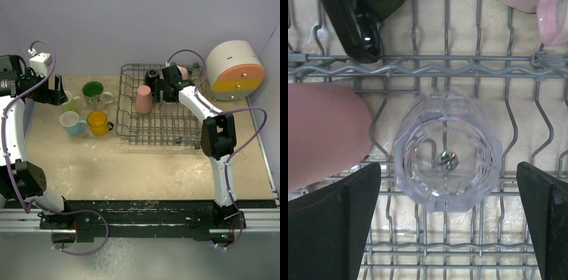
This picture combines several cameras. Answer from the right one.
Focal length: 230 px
For the salmon tumbler at pixel (307, 140) versus the point at (400, 29), the deeper object is the point at (400, 29).
For the point at (292, 238) versus the point at (388, 130), the deeper object is the point at (388, 130).
For the dish rack at pixel (446, 58) versus the point at (561, 69), the deeper object is the dish rack at pixel (446, 58).
From the lens, the point at (441, 13) is about twenty-one centimetres away.
